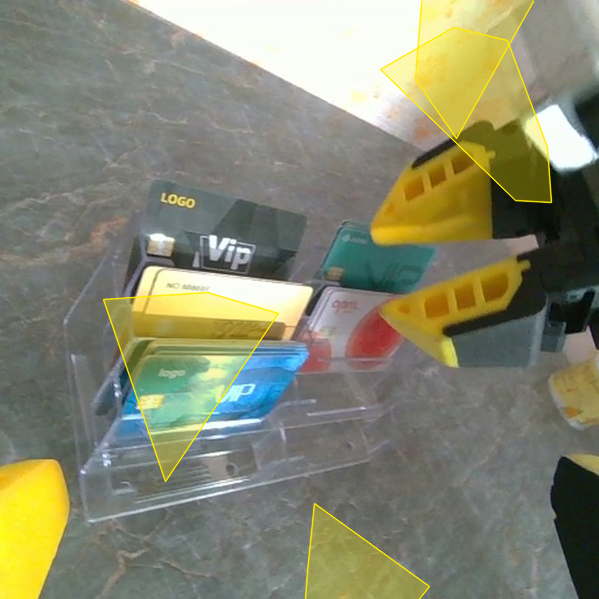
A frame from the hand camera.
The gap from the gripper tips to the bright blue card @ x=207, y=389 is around 14.1cm.
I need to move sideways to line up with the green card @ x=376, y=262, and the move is 3.9cm to the right.
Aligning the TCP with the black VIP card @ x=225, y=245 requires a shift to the left.
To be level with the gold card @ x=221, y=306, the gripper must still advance 13.0cm.
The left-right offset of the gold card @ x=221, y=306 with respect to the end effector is 3.9cm to the left.
